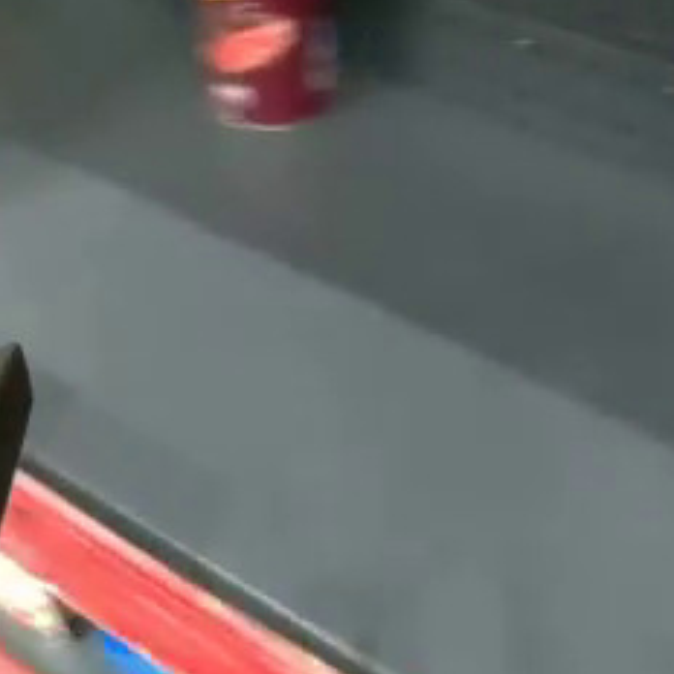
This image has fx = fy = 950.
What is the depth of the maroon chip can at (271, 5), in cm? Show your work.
True size: about 5.9 cm
Opposite edges: (198, 11), (329, 1)
Size in pixels = sqrt((329 - 198)^2 + (11 - 1)^2) = 131 px
Depth = focal length * true size / size in pixels = 950 * 5.9 / 131 = 42.8 cm
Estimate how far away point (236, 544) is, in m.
0.320
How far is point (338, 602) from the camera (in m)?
0.306
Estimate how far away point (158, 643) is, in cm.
32.3
